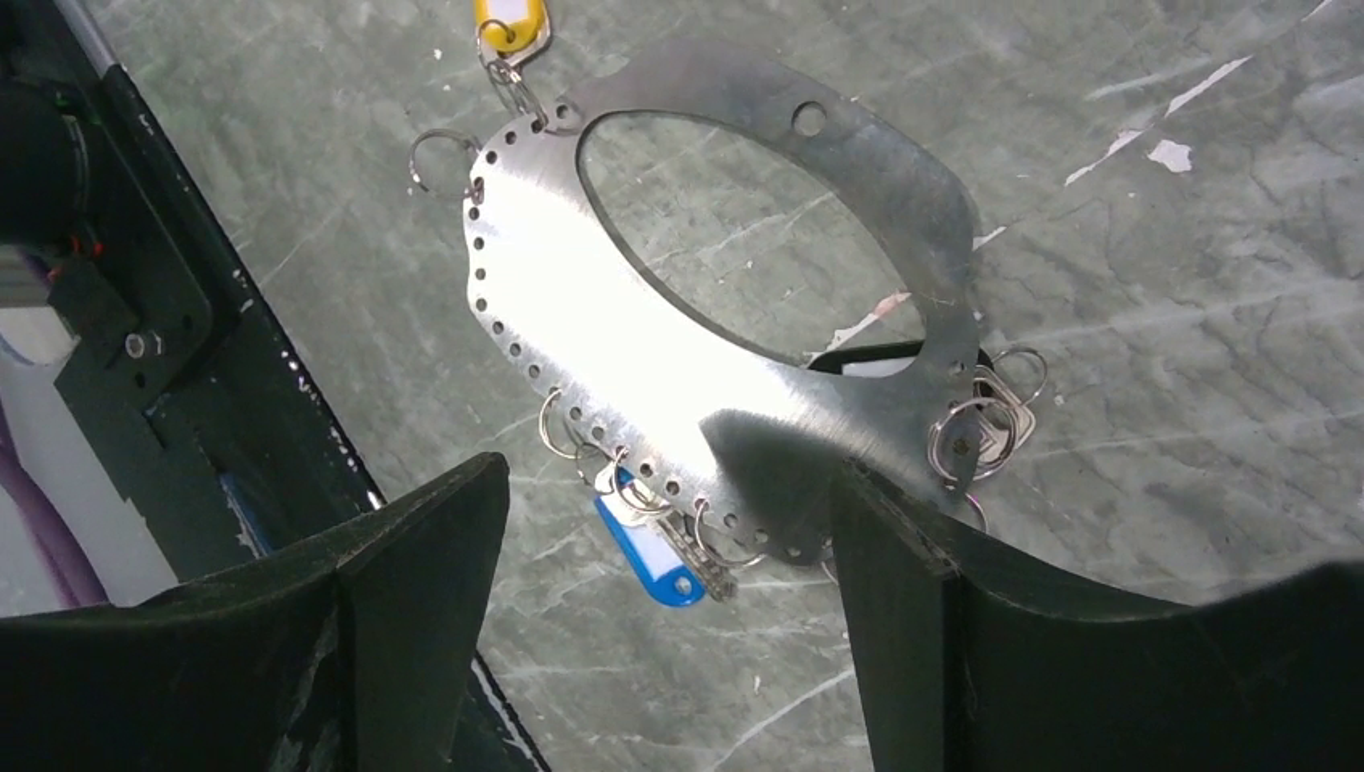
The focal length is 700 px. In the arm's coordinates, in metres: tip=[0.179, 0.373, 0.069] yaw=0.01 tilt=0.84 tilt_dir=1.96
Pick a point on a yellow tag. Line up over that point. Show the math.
Yellow tag: at (509, 36)
Going straight down, the gripper lands at: (750, 429)
Error right in the picture ≈ -0.074 m
Error up in the picture ≈ 0.117 m
Picture right, in the arm's axes = (cos(yaw), sin(yaw)) = (cos(0.01), sin(0.01)) = (1.000, 0.010)
Picture up, in the arm's axes = (-sin(yaw), cos(yaw)) = (-0.010, 1.000)
Move = error right × picture right + error up × picture up = -0.074 × (1.000, 0.010) + 0.117 × (-0.010, 1.000) = (-0.075, 0.116) m
Target = tip + move = (0.179, 0.373) + (-0.075, 0.116) = (0.104, 0.489) m
Distance to move = √((-0.075)² + 0.116²) = 0.138 m
Already lined up (within 0.02 m)? 0.138 ≥ 0.02, so no
